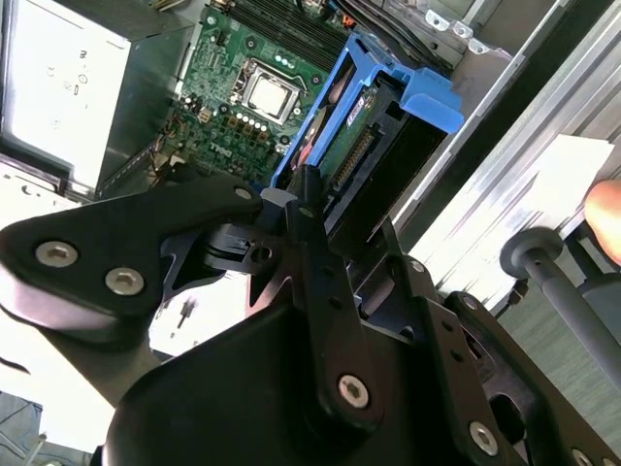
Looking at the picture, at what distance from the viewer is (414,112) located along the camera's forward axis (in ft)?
0.377

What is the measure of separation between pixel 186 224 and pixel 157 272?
0.018 metres

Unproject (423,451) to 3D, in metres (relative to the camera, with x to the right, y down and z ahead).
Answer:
(0.021, 0.040, 0.069)

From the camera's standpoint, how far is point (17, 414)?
2.088 meters

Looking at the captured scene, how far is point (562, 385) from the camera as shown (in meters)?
1.992

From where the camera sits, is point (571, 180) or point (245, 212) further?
point (571, 180)

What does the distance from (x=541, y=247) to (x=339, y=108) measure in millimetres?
464

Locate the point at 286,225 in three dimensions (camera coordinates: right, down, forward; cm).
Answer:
(-0.7, -0.2, 11.4)

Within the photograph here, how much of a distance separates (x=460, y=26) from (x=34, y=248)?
27.0 centimetres

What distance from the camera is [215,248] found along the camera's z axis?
107mm

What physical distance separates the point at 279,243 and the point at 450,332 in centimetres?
5.3

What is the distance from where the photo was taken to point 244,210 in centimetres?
10.9

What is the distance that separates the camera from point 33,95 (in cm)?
28.2

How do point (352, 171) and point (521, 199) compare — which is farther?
point (521, 199)

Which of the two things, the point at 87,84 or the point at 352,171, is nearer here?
the point at 352,171

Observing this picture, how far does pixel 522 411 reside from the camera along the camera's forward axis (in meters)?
0.093

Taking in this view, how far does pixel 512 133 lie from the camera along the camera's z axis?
440 mm
